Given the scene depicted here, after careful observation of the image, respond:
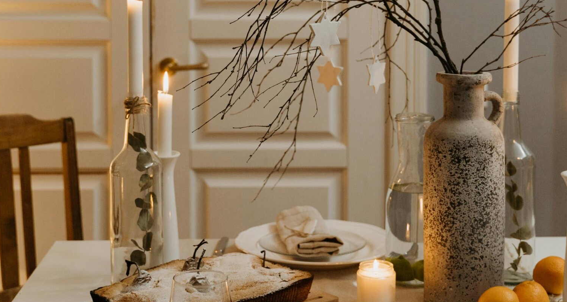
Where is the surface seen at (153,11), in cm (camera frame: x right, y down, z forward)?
(-44, -47, 223)

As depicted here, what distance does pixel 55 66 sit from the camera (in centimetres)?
222

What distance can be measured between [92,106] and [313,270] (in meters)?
1.34

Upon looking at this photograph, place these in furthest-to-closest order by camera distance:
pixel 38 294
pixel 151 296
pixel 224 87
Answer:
pixel 224 87
pixel 38 294
pixel 151 296

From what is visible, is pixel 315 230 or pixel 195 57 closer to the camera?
pixel 315 230

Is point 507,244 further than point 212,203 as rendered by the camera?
No

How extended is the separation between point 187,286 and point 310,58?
1.64m

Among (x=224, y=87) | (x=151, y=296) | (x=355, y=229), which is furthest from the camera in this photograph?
(x=224, y=87)

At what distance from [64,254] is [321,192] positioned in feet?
3.78

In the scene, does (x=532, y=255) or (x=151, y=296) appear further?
(x=532, y=255)

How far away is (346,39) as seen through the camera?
2232 mm

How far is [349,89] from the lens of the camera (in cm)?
224

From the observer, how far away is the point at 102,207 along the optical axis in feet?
7.44

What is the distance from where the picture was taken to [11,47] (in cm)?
223

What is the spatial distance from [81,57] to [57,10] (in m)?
0.18

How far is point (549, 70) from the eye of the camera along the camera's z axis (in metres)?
2.25

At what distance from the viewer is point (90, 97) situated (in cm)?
223

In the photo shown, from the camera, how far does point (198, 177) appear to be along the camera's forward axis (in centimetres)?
229

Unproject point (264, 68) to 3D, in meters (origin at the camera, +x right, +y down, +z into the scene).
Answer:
(-0.06, -0.28, 2.22)

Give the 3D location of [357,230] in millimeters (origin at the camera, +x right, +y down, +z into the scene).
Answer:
(153, 166, 1347)

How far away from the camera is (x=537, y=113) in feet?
7.42

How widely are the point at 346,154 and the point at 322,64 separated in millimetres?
325

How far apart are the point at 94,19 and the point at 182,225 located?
2.50 ft
